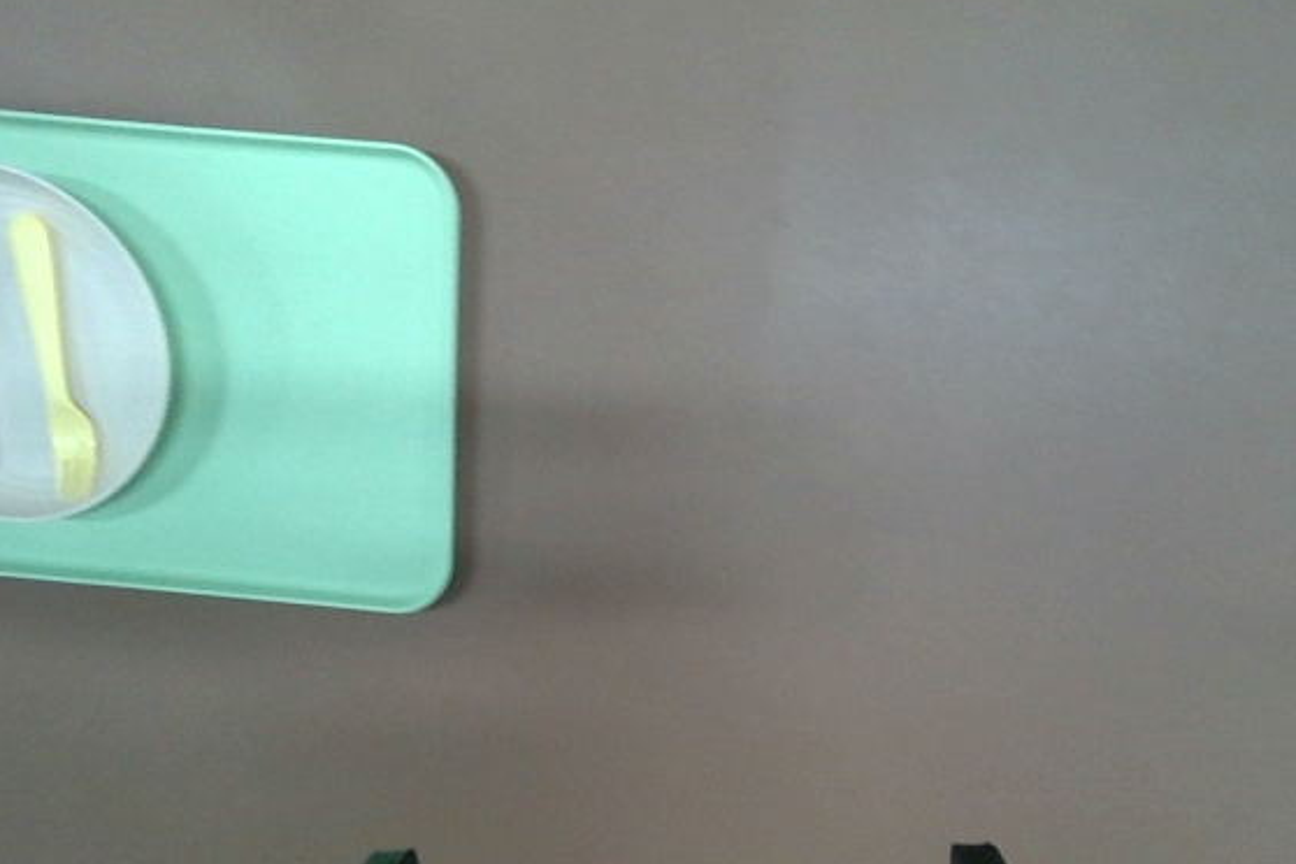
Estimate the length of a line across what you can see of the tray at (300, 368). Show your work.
True span ≈ 26.5 cm
Edges: (221, 593), (229, 133)
Span in pixels = √((229 − 221)² + (593 − 133)²) = 460 px
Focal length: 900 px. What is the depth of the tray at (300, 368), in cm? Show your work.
Distance = focal length × true span / span in pixels = 900 × 26.5 / 460 = 51.8 cm
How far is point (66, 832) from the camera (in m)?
0.592
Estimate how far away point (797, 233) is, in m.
0.490
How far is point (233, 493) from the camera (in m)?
0.533
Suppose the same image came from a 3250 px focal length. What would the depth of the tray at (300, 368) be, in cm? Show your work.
Distance = focal length × true span / span in pixels = 3250 × 26.5 / 460 = 187.2 cm
